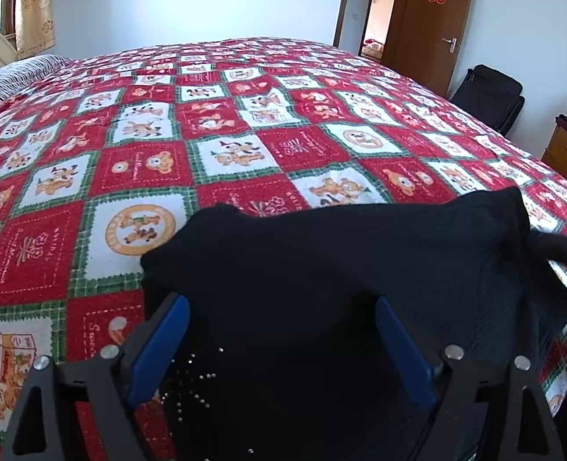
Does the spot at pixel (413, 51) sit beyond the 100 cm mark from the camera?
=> Yep
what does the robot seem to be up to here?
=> handling or folding a piece of clothing
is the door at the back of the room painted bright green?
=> no, it's brown
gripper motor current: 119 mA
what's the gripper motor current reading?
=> 119 mA
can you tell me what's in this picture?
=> a gripper with blue pads is at a dark piece of fabric on a bed covered in a red, white and green teddy bear patchwork print, with a door and a black bag-like item in the background.
